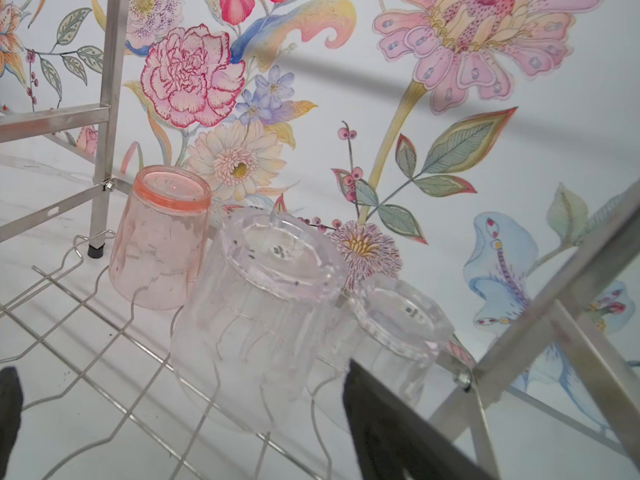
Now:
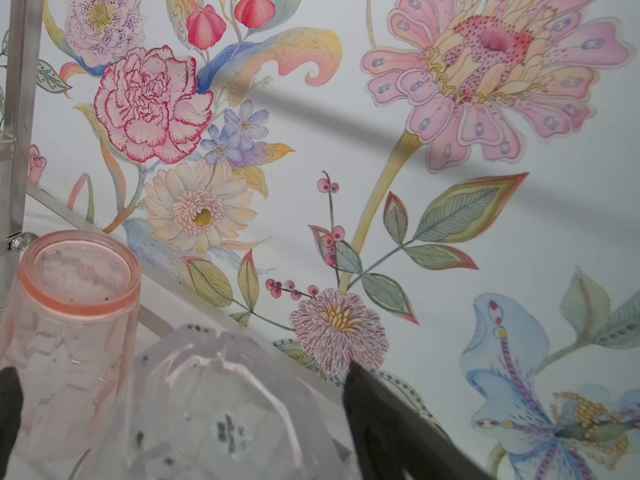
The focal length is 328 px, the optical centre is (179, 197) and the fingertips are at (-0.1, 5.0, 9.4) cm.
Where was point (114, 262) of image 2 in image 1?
[190, 184]
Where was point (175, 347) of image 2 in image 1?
[242, 216]
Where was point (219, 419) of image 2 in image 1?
[274, 246]
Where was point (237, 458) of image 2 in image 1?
[286, 259]
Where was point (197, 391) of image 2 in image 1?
[259, 238]
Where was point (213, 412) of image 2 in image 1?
[269, 244]
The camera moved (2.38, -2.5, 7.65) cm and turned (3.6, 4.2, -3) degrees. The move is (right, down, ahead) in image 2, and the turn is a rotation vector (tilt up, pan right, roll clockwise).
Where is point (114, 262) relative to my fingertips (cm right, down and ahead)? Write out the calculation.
Match in image 1: (190, 184)
Lens distortion: small, but non-square pixels can throw off triangulation
Estimated depth ≈ 16.5 cm
Right of the camera ≈ -3.3 cm
Down from the camera ≈ 3.1 cm
Offset = (right, down, depth) - fingertips = (-3.3, 3.1, 16.5) - (-0.1, 5.0, 9.4) = (-3.2, -1.9, 7.1) cm
Would closing now pinch that exact spot? no
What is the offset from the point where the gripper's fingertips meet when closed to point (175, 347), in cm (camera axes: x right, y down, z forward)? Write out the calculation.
Match in image 1: (242, 216)
Lens distortion: small
With the camera's turn undone = (242, 216) rotated by (-3.6, -4.2, 3) degrees = (216, 239)
Shift in y = 239 - 347 = -108 px
Pixels from centre = 239 - 197 = 42 px
Depth = (focal length × move down - pixels from centre × move ahead) / shift = (328 × (-2.5) - 42 × 7.65) / (-108) = (-820 - 321.3) / (-108) = -1141.3 / (-108) = 10.6 cm
Right of the camera ≈ -0.1 cm
Down from the camera ≈ 4.5 cm
Offset = (right, down, depth) - fingertips = (-0.1, 4.5, 10.6) - (-0.1, 5.0, 9.4) = (0.0, -0.5, 1.2) cm
Would closing now pinch that exact spot? maybe
